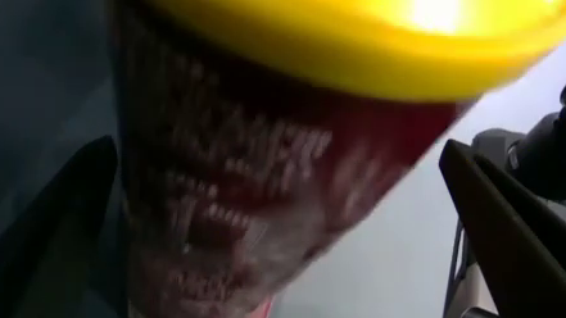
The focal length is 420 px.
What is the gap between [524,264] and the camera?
0.296 ft

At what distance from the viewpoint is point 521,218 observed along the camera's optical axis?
0.096 meters

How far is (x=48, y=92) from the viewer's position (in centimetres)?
25.2

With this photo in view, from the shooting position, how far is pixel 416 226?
1.452 meters

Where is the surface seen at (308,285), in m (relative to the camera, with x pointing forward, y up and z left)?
(1.258, -0.381, -0.076)

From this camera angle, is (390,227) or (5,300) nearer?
(5,300)

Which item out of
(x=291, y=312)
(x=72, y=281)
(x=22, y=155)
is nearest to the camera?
(x=72, y=281)

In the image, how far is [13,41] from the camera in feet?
0.873

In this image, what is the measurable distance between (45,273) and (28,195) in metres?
0.167

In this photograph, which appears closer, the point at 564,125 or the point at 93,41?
the point at 93,41

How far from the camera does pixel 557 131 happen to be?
482 millimetres

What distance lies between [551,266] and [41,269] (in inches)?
3.78

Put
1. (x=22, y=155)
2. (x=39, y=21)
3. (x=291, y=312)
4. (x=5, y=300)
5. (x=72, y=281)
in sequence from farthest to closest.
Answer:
(x=291, y=312), (x=39, y=21), (x=22, y=155), (x=72, y=281), (x=5, y=300)

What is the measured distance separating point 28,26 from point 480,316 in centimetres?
47.1

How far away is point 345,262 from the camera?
4.418 feet

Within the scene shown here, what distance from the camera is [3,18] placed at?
0.276 m

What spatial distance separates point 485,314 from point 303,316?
33.42 inches

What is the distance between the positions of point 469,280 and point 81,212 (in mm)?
470

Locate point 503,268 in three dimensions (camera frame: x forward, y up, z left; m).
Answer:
(0.097, -0.025, -0.049)

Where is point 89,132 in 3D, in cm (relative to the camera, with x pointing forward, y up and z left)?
(24.7, 1.6, 11.7)

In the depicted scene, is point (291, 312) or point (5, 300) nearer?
point (5, 300)

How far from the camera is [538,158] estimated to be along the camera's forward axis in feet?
1.646

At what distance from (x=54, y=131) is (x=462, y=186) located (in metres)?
0.223
